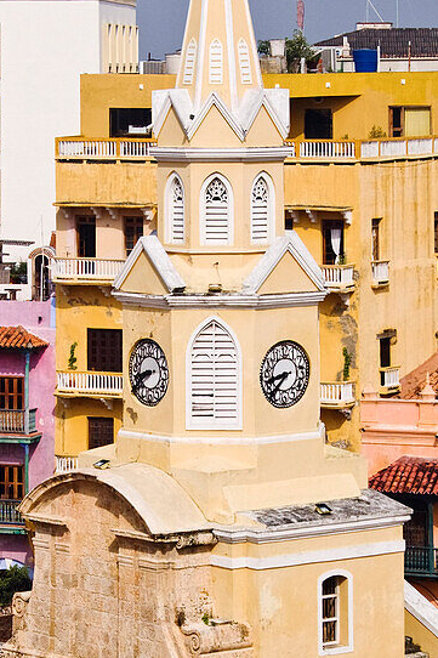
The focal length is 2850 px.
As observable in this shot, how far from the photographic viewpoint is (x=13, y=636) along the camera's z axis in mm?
57858

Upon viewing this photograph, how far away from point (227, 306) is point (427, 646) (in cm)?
925

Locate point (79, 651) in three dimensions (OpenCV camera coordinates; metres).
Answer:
(-2.75, 6.36, 56.12)

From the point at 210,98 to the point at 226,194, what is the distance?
75.7 inches

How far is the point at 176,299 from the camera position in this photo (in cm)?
5640

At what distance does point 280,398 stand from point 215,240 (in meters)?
3.41

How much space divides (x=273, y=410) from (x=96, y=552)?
14.8 ft

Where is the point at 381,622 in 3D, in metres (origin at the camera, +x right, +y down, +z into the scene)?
(3.27, 5.88, 57.17)

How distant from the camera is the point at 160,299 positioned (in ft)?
186

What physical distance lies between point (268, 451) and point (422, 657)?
674cm

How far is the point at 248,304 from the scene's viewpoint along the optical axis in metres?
56.3

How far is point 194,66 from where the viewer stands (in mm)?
57583

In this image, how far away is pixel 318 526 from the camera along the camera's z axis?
55418 millimetres

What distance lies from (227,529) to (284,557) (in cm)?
129

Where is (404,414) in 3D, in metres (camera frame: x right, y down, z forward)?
(5.17, 2.38, 79.46)

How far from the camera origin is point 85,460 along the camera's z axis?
58.8 meters

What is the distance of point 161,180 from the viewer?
5761cm

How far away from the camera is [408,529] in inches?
3075
